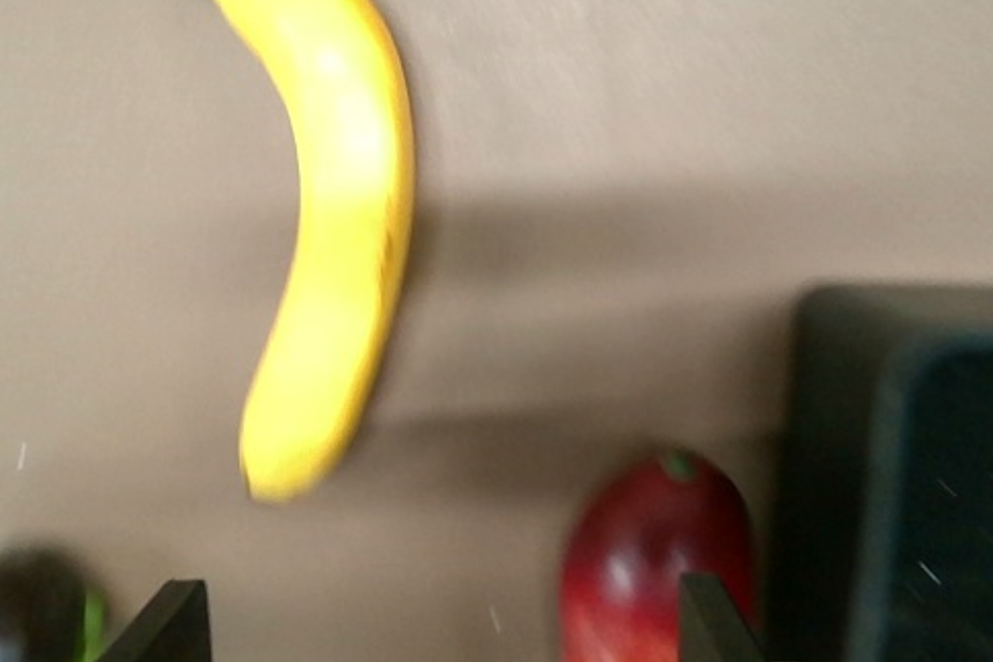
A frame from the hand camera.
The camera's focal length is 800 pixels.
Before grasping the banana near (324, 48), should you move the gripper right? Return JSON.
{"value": false}
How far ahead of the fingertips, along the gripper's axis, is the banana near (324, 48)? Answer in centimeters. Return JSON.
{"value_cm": 7.7}
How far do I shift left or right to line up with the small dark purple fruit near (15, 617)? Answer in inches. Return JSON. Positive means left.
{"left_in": 6.1}
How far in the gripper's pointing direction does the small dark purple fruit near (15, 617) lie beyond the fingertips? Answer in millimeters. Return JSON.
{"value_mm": 100}
